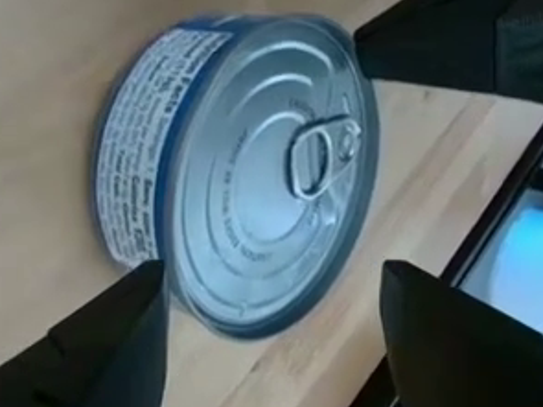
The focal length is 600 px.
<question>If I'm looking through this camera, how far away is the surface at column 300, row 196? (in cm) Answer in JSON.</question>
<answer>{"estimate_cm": 16.2}</answer>
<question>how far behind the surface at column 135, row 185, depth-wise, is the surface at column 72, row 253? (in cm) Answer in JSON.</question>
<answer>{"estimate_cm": 2.5}</answer>
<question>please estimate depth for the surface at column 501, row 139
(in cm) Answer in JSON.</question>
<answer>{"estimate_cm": 39.7}</answer>
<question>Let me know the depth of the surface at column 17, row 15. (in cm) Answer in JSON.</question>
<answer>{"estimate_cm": 12.7}</answer>
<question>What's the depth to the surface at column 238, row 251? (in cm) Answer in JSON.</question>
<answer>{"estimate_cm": 15.0}</answer>
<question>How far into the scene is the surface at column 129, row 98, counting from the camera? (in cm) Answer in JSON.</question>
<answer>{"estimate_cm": 14.3}</answer>
